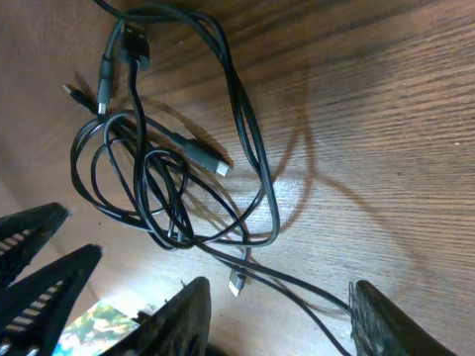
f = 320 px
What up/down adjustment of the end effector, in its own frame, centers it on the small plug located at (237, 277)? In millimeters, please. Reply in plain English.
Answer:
The up/down move of the end effector in its own frame that lines it up with the small plug located at (237, 277) is 112 mm down.
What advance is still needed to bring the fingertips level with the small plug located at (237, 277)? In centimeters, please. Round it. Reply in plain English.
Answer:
To be level with the small plug located at (237, 277), the gripper must still advance 13 cm.
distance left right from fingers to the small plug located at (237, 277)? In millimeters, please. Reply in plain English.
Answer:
The lateral shift required before the jaws line up with the small plug located at (237, 277) is 38 mm left.
